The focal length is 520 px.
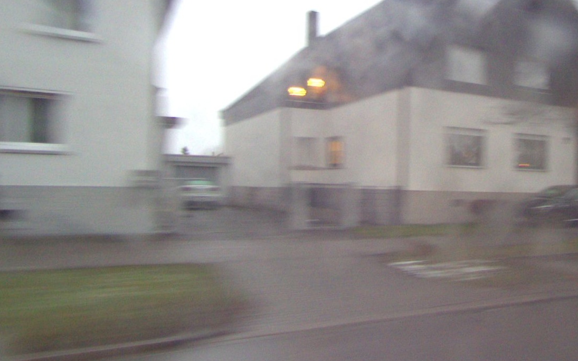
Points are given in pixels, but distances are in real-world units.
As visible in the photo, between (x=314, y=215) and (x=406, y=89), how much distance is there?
5.28 meters

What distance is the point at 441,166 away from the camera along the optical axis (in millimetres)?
17216

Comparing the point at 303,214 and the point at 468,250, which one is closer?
the point at 468,250

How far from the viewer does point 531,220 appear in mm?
16514

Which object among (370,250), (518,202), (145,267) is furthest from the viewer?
(518,202)

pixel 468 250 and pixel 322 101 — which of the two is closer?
pixel 468 250

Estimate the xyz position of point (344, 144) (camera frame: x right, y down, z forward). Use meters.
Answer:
(2.27, -1.43, 21.08)

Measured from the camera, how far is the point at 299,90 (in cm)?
2287

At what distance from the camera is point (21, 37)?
13.0m

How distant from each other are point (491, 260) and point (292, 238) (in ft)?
15.7

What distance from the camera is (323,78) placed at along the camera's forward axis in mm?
22968

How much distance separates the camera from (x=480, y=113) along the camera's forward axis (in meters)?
17.8

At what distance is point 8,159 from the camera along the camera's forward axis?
1301cm

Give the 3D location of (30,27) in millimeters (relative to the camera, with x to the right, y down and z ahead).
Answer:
(-5867, -3405, 13126)

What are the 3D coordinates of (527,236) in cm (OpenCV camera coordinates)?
(577, 133, 1195)

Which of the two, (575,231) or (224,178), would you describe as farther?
(224,178)

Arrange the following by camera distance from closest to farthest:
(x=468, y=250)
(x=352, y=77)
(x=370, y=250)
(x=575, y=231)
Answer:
1. (x=468, y=250)
2. (x=370, y=250)
3. (x=575, y=231)
4. (x=352, y=77)

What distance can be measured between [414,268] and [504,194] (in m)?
9.03

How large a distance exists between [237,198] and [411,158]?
1443cm

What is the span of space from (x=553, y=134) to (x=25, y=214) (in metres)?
17.5

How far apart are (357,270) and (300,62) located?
15.0 metres

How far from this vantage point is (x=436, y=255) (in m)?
9.43

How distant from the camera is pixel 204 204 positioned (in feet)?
79.3
